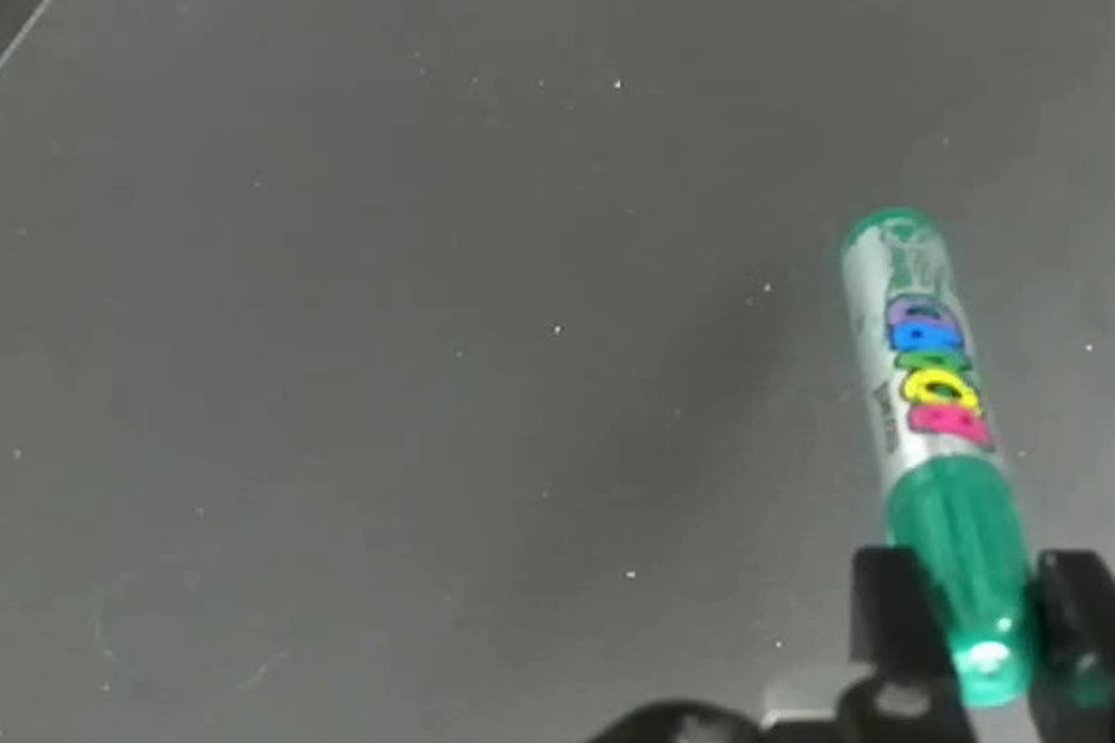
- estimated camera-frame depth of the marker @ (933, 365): 20.0 centimetres
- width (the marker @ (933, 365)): 1.6 centimetres
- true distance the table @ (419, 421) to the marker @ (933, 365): 20.0 centimetres
